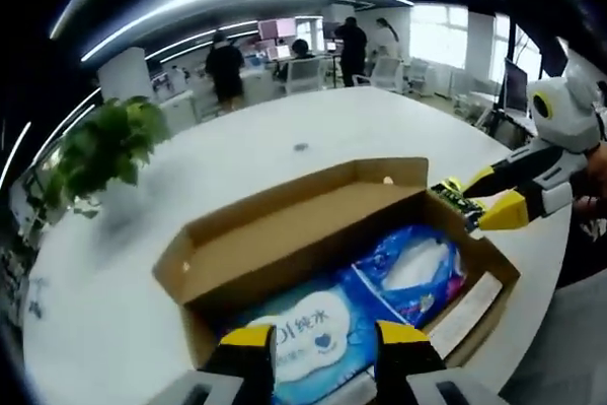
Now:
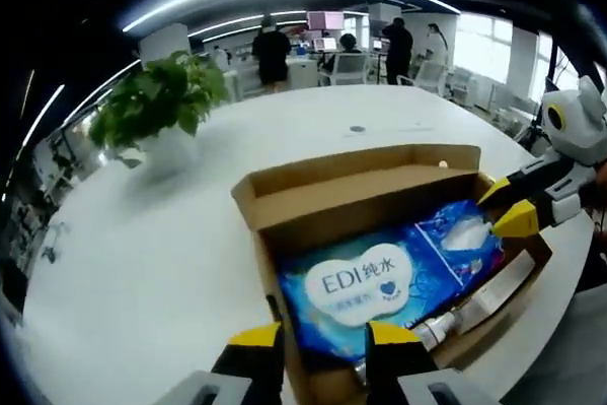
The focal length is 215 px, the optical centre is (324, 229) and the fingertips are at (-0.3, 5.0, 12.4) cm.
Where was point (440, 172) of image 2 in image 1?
[383, 194]
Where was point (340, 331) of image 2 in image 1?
[280, 385]
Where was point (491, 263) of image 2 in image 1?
[446, 295]
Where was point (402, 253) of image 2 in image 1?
[339, 299]
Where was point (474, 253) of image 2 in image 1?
[423, 288]
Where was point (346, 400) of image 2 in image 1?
out of view
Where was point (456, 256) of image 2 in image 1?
[401, 294]
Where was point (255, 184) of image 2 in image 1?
[191, 234]
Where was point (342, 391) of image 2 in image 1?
out of view
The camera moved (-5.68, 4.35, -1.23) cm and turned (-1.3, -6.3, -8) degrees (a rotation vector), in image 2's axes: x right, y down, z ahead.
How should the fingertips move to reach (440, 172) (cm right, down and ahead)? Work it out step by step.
In image 1: (383, 194)
Lens distortion: too large to triangulate
Depth by eye: about 26.0 cm
Right of the camera: about 16.0 cm
Down from the camera: about -8.0 cm
From the fingertips = (right, down, depth) - fingertips = (16.0, -8.0, 26.0) - (-0.3, 5.0, 12.4) = (16.3, -13.0, 13.6) cm
Between the fingers? no
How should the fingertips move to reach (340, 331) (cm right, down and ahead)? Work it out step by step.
In image 1: (280, 385)
Lens distortion: too large to triangulate
Depth by eye: about 17.5 cm
Right of the camera: about 1.4 cm
Down from the camera: about 9.0 cm
From the fingertips = (right, down, depth) - fingertips = (1.4, 9.0, 17.5) - (-0.3, 5.0, 12.4) = (1.7, 4.0, 5.1) cm
Between the fingers? no
